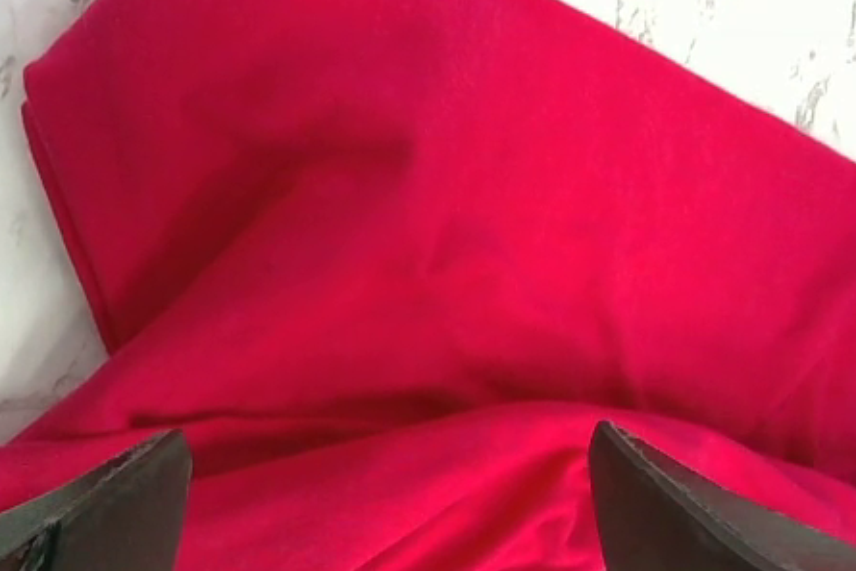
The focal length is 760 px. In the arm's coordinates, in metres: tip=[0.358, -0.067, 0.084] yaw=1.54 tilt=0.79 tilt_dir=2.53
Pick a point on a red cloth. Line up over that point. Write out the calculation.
Red cloth: pixel (402, 225)
Going straight down, the gripper lands at: (272, 375)
Error right in the picture ≈ 0.040 m
Error up in the picture ≈ 0.038 m
Picture right, in the arm's axes = (cos(yaw), sin(yaw)) = (cos(1.54), sin(1.54)) = (0.031, 1.000)
Picture up, in the arm's axes = (-sin(yaw), cos(yaw)) = (-1.000, 0.031)
Move = error right · picture right + error up · picture up = 0.040 · (0.031, 1.000) + 0.038 · (-1.000, 0.031) = (-0.037, 0.041) m
Goal = tip + move = (0.358, -0.067) + (-0.037, 0.041) = (0.321, -0.026) m
Length of the move = √((-0.037)² + 0.041²) = 0.055 m
Lined up to begin with (within 0.02 m)? 0.055 ≥ 0.02, so no
